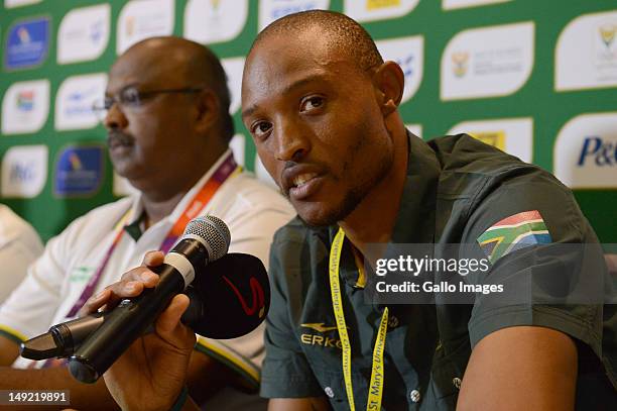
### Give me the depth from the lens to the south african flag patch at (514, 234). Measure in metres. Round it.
1.05

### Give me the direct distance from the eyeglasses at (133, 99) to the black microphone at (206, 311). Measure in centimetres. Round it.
67

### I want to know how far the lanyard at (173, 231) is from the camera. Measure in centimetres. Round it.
159

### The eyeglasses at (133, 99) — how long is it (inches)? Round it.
7

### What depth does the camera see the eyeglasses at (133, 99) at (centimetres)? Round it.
166

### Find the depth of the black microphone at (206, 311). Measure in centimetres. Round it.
107

